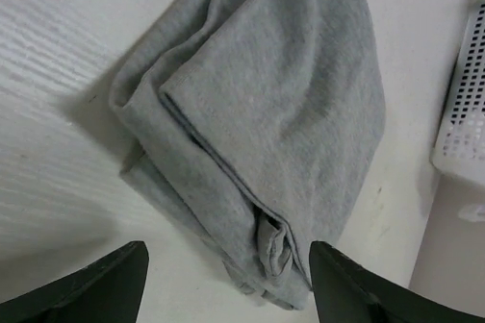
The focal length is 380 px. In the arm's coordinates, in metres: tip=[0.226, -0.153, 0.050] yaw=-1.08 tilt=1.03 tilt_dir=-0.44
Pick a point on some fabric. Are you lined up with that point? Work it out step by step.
Fabric: at (248, 96)
Where the gripper would land if lowered straight down: (155, 226)
Error right in the picture: about 0.053 m
Error up in the picture: about 0.055 m
Picture right, in the arm's axes = (cos(yaw), sin(yaw)) = (cos(-1.08), sin(-1.08)) = (0.471, -0.882)
Picture up, in the arm's axes = (-sin(yaw), cos(yaw)) = (0.882, 0.471)
Move = error right * picture right + error up * picture up = 0.053 * (0.471, -0.882) + 0.055 * (0.882, 0.471) = (0.073, -0.021) m
Target = tip + move = (0.226, -0.153) + (0.073, -0.021) = (0.299, -0.174) m
Length of the move = sqrt(0.073^2 + (-0.021)^2) = 0.076 m
Lined up (within 0.02 m)? 0.076 >= 0.02, so no
